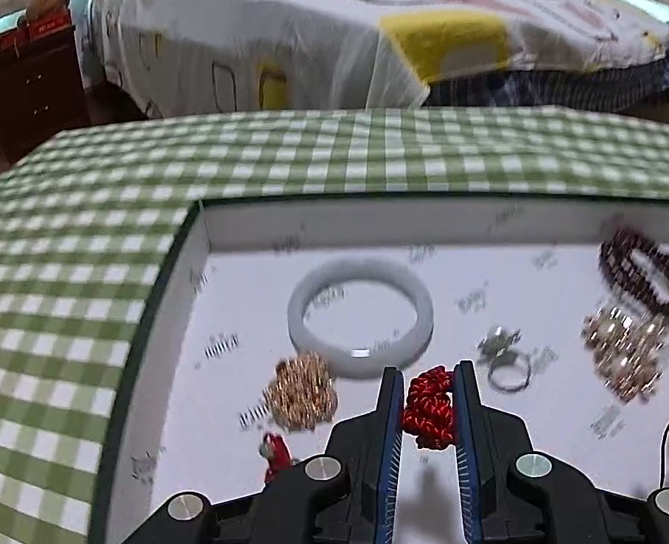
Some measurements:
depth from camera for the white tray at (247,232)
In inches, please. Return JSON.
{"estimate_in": 10.1}
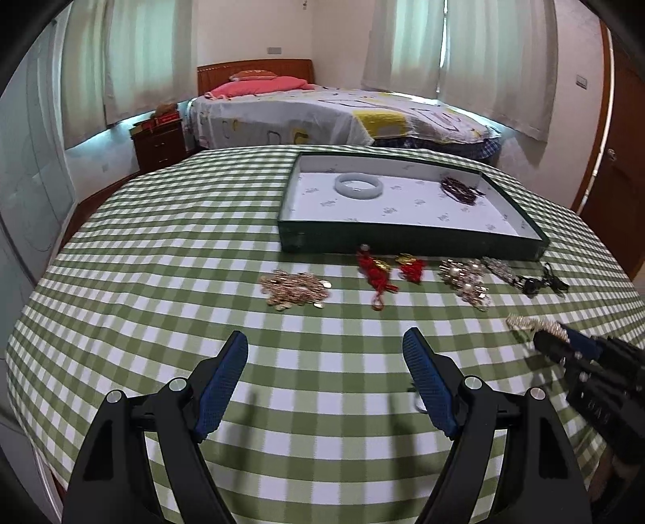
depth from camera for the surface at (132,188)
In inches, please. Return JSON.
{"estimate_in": 14.6}
